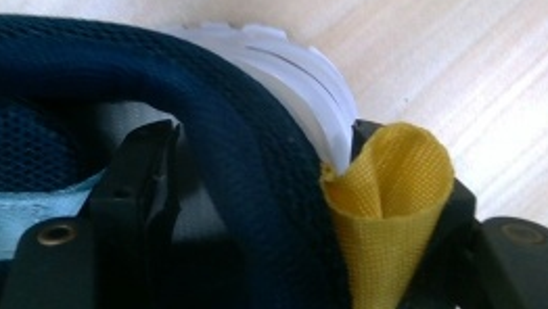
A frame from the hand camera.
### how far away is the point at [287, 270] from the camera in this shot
It's roughly 6.9cm from the lens.

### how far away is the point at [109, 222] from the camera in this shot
It's roughly 6.9cm from the lens.

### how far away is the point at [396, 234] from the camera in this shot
It's roughly 7.4cm from the lens.

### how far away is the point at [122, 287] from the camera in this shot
It's roughly 7.2cm from the lens.

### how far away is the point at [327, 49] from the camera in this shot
It's roughly 15.9cm from the lens.

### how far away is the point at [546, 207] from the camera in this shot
It's roughly 18.8cm from the lens.

